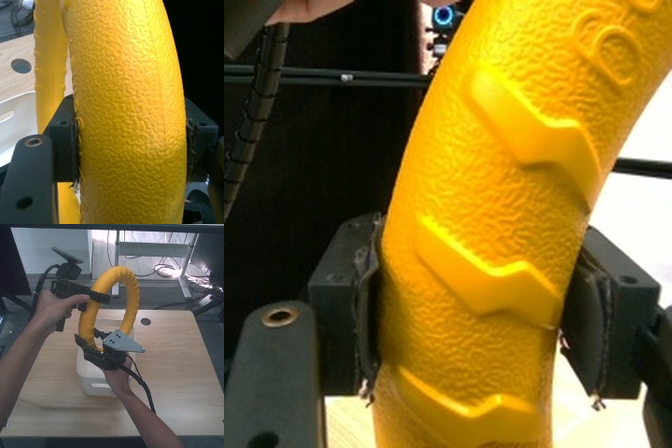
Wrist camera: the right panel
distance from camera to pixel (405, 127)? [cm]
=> Estimated at 135.2 cm.
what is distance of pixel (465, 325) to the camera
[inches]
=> Somewhere near 2.8 in.
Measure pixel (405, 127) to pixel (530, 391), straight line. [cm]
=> They're about 133.1 cm apart.
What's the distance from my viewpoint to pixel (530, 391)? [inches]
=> Pixel (530, 391) sits about 3.1 in away.
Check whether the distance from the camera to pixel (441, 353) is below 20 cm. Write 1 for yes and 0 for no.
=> 1
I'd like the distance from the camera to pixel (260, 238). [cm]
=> I'd say 107.8 cm.
